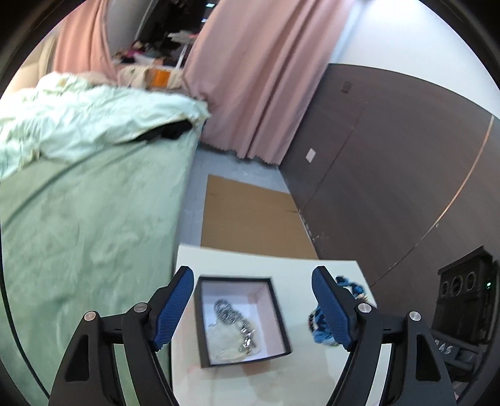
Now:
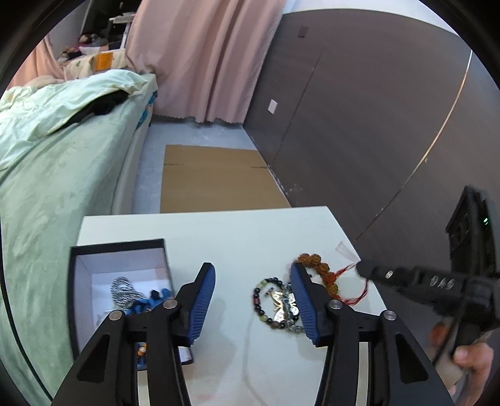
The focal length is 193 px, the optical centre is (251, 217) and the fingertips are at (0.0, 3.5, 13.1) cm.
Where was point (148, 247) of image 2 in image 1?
[249, 281]
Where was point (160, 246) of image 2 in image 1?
[261, 283]
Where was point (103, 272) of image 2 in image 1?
[205, 294]
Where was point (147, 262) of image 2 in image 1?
[243, 291]
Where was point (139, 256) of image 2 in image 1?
[239, 286]
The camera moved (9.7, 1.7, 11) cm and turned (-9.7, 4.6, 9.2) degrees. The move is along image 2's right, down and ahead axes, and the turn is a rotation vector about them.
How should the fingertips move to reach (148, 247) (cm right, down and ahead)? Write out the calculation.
Same point in image 1: (249, 281)
Lens distortion: too large to triangulate
Depth ≈ 16.5 cm
Right of the camera ≈ -9.9 cm
Down from the camera ≈ 2.9 cm
Offset = (right, down, depth) − fingertips = (-9.9, 2.9, 16.5) − (0.0, 3.5, 13.1) = (-9.9, -0.6, 3.4) cm
Between the fingers? no
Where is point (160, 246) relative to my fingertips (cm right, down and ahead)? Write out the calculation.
Same point in image 1: (261, 283)
Lens distortion: too large to triangulate
Depth ≈ 17.0 cm
Right of the camera ≈ -8.8 cm
Down from the camera ≈ 2.8 cm
Offset = (right, down, depth) − fingertips = (-8.8, 2.8, 17.0) − (0.0, 3.5, 13.1) = (-8.8, -0.7, 3.9) cm
Between the fingers? no
